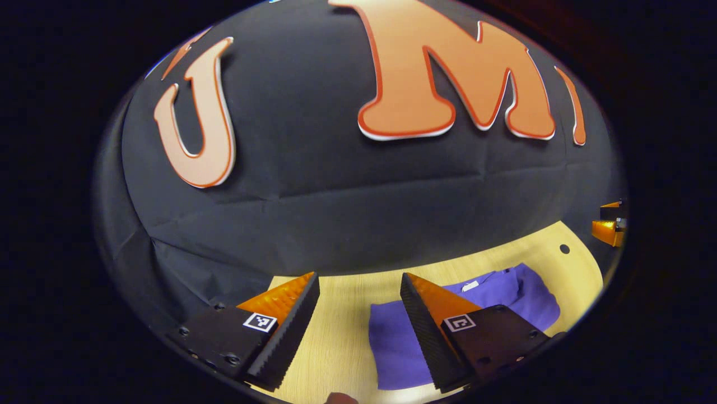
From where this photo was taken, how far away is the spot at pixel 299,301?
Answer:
93 millimetres
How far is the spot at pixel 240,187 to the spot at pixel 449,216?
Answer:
378 millimetres
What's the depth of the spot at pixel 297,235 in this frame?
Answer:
331 millimetres
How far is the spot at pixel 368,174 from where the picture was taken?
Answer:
244 millimetres
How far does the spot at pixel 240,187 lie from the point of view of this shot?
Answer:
261 millimetres
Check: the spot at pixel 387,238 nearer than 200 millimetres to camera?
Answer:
no
